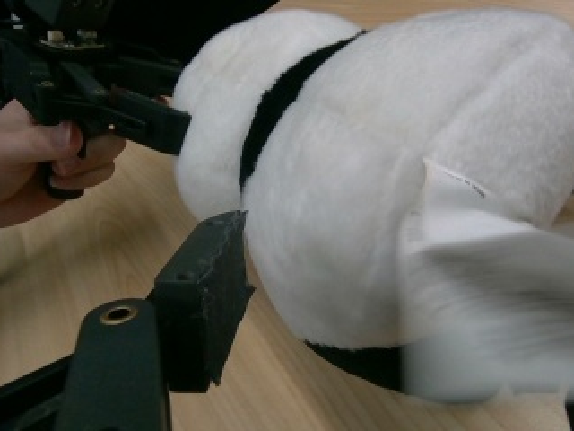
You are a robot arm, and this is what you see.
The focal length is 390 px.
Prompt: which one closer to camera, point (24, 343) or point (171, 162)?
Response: Going with point (24, 343).

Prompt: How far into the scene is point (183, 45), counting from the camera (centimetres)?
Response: Close to 56.1 centimetres.

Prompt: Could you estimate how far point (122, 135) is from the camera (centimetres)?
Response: 21.6 centimetres.

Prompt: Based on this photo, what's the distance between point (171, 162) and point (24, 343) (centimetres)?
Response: That's roughly 19.3 centimetres.

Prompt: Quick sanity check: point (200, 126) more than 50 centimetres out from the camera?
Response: No

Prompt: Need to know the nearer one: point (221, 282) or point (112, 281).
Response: Point (221, 282).

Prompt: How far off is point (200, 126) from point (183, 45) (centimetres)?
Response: Just about 42.2 centimetres.

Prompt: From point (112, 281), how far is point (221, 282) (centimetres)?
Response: ~27.4 centimetres

